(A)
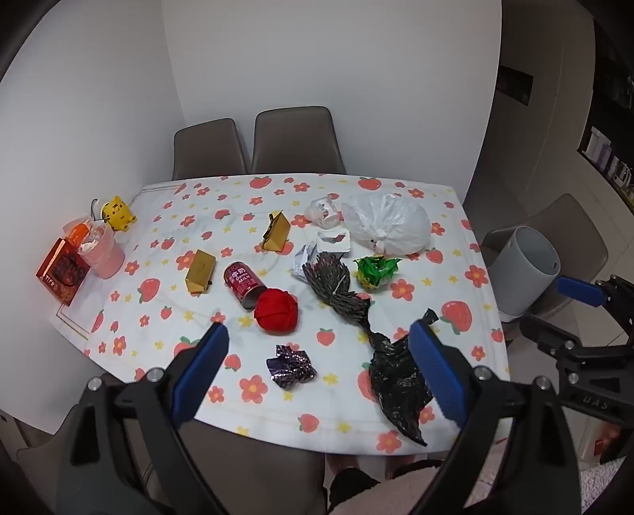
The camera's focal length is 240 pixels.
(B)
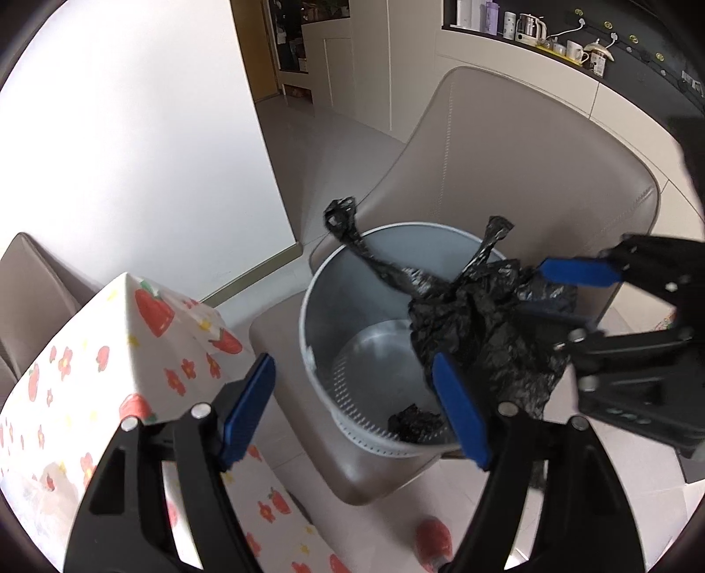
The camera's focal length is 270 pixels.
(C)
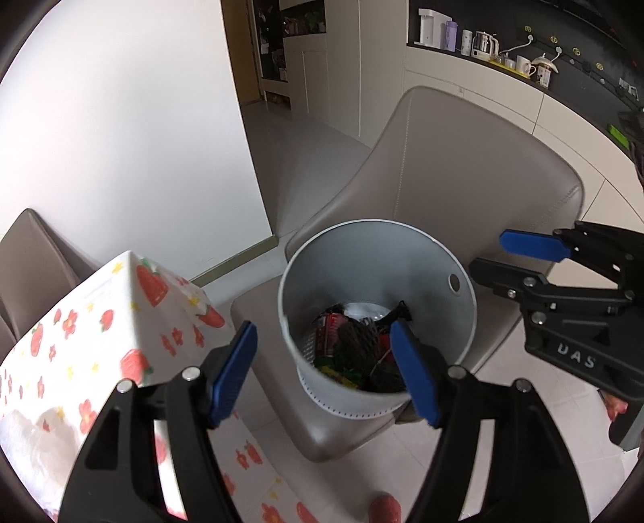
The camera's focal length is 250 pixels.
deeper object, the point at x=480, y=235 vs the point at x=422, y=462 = The point at x=422, y=462
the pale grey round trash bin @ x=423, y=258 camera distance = 320 millimeters
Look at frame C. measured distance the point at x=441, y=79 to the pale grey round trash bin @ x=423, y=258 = 1332 millimeters
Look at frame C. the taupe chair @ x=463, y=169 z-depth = 334 millimeters
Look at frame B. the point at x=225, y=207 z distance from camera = 841 millimeters
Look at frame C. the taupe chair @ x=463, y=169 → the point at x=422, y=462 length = 925 millimeters
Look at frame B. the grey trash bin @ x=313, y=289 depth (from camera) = 238 millimeters
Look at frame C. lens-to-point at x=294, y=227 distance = 1346 millimeters
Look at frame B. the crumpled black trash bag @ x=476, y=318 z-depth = 192 millimeters
